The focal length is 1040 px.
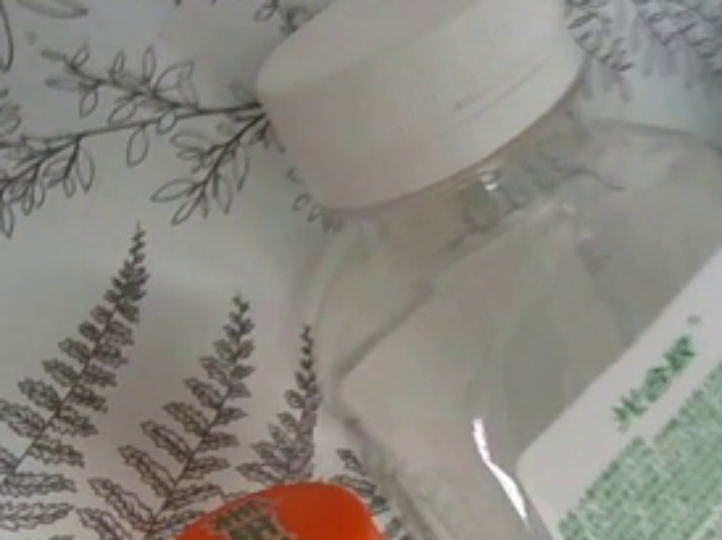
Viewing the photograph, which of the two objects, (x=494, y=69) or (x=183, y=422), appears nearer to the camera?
(x=494, y=69)

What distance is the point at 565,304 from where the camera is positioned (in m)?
0.141

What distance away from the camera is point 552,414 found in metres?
0.136

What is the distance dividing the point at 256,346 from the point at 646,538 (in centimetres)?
6.6

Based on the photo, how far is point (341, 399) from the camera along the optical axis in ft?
0.546

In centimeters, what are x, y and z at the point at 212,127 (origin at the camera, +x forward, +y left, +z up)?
(15.1, 2.1, 2.0)

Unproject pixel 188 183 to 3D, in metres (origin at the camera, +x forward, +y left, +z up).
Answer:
(0.150, 0.024, 0.012)

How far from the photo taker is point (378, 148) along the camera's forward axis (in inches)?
4.94

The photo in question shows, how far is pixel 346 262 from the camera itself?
16.4 cm

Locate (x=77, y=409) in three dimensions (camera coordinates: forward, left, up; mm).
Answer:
(145, 39, -19)

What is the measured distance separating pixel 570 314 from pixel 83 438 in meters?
0.070

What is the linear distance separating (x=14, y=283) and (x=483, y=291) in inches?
2.46

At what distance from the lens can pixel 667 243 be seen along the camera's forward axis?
0.476 feet

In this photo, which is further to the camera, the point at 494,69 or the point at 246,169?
the point at 246,169

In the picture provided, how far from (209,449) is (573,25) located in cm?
9.6

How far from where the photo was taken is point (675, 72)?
0.653 ft

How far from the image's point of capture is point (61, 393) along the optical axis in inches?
5.64

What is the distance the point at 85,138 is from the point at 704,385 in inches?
3.73

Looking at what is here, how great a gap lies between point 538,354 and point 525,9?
0.145 ft

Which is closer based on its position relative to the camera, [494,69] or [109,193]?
[494,69]

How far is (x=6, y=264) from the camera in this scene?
5.43 inches
